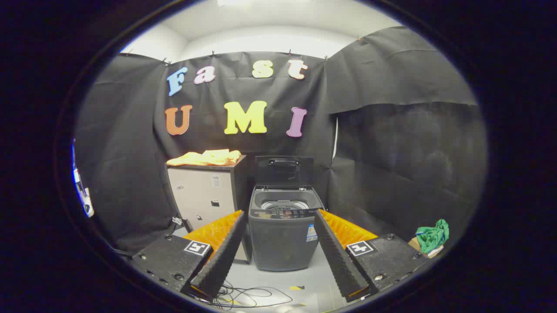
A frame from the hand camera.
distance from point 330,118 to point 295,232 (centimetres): 106
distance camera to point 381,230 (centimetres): 64
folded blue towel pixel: Not in the image.
